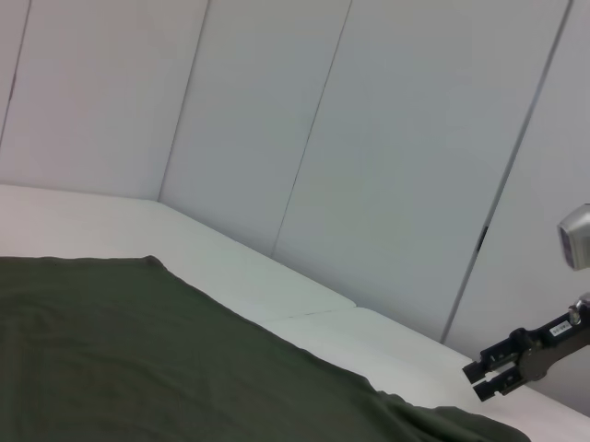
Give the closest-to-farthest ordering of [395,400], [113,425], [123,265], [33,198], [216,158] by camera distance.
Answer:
[113,425] → [395,400] → [123,265] → [33,198] → [216,158]

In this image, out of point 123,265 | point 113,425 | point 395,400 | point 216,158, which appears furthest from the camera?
point 216,158

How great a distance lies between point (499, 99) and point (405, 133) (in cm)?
15.9

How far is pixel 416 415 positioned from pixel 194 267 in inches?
17.28

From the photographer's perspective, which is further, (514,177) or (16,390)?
(514,177)

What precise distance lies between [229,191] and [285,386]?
66.4 cm

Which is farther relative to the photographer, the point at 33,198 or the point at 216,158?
the point at 216,158

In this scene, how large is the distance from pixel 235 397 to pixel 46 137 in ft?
2.352

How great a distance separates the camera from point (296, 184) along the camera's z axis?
1.096m

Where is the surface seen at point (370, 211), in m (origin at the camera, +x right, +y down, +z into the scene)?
(0.145, -0.024, 1.007)

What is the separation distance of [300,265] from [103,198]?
1.371 feet

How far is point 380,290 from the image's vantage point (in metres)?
0.991

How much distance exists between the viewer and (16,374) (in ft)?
1.457

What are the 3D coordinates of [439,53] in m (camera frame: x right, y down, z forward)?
(0.250, -0.286, 0.945)

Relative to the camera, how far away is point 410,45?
973 millimetres

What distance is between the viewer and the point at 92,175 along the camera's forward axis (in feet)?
3.694

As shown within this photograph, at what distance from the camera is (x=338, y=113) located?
3.439ft

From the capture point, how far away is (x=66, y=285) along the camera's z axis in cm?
64.2

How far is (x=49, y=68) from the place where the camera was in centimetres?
99.3

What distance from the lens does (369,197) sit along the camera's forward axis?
1009mm

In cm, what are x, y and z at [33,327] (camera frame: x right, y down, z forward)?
(-23.7, 9.6, 52.7)

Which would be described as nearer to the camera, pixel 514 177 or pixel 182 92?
pixel 514 177

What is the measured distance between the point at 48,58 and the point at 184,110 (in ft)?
1.050
